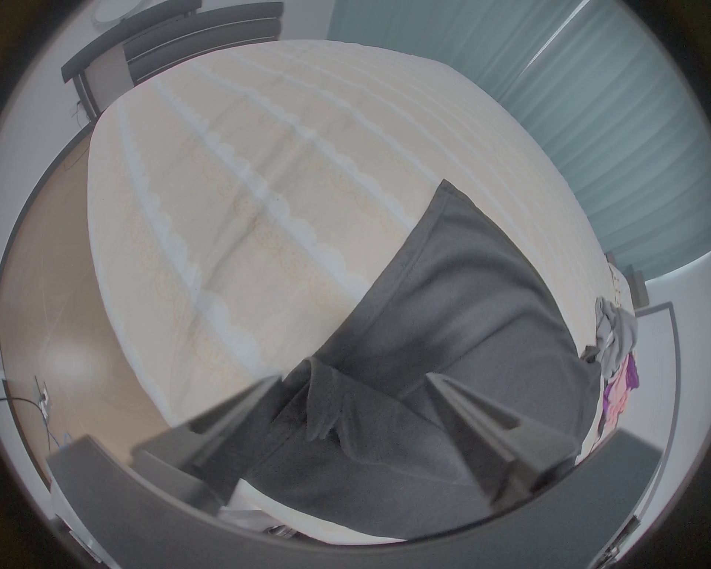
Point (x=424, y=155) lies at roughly 7.7 inches from the camera.
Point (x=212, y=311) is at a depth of 4.0 inches.
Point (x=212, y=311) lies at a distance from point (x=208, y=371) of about 1.5 inches.
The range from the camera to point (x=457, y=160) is 8.5 inches.
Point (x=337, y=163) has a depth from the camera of 6.2 inches.
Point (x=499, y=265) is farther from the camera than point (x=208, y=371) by 3.0 inches.
